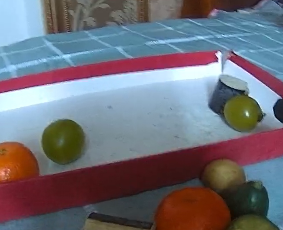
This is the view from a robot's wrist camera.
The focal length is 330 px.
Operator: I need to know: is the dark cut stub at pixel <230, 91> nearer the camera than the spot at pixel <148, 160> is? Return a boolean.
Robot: false
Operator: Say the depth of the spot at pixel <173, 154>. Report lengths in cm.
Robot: The camera is 21.0 cm from the spot at pixel <173, 154>.
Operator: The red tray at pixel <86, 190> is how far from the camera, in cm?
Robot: Approximately 20.2 cm.
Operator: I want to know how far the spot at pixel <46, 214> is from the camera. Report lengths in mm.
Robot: Estimated at 201 mm.
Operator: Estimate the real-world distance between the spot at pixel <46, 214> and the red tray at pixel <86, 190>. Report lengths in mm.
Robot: It's about 32 mm.
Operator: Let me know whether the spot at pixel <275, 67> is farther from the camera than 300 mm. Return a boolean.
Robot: true
